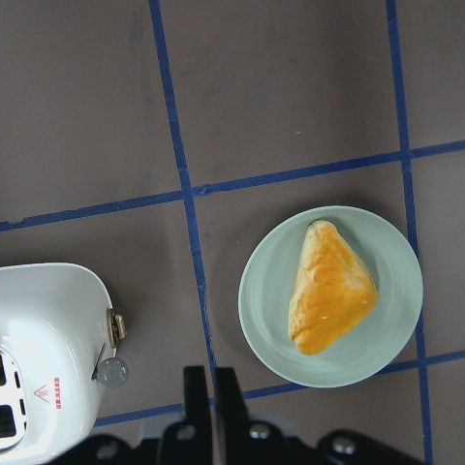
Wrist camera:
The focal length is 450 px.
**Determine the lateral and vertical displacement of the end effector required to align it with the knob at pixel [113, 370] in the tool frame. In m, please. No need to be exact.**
Shift 0.06 metres left and 0.07 metres down.

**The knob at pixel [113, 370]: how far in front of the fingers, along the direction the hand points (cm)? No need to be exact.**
19 centimetres forward.

